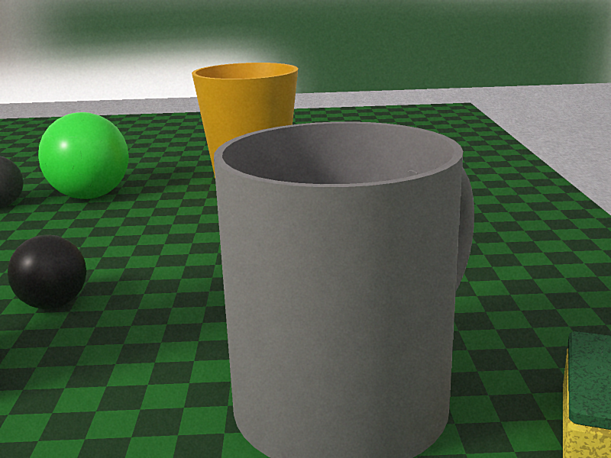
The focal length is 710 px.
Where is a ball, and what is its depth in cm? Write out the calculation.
Pixel: (46, 272)
Opposite edges: (8, 271), (85, 271)
Span in pixels = 85 - 8 = 77 px
Physical span ≈ 3.8 cm
Distance = focal length · physical span / span in pixels = 710 · 3.8 / 77 = 35.0 cm
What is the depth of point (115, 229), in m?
0.496
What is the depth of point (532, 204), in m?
0.518
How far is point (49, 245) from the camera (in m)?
0.370
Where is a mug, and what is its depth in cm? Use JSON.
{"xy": [342, 285], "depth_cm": 23.0}
